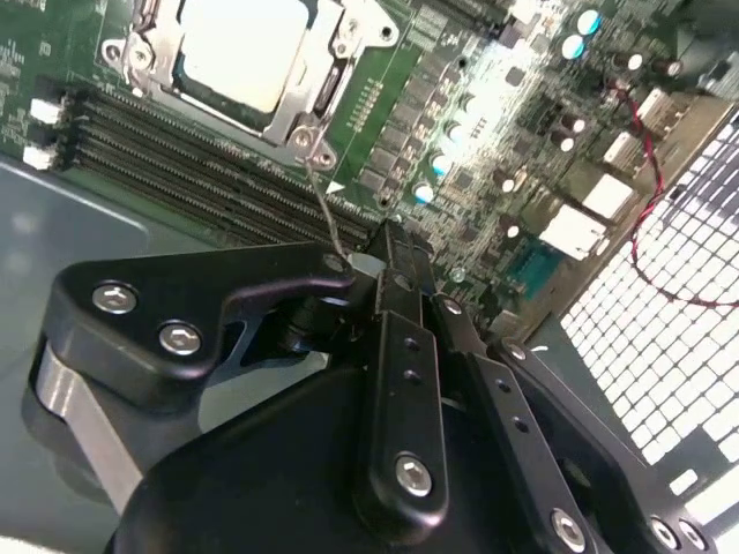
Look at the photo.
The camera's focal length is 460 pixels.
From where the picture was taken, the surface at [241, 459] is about 0.061 metres away.
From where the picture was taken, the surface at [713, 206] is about 0.148 metres away.
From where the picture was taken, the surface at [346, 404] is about 0.079 metres away.
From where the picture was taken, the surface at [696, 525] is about 0.082 metres away.
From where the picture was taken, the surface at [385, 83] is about 0.187 metres away.
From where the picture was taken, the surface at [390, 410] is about 0.071 metres away.
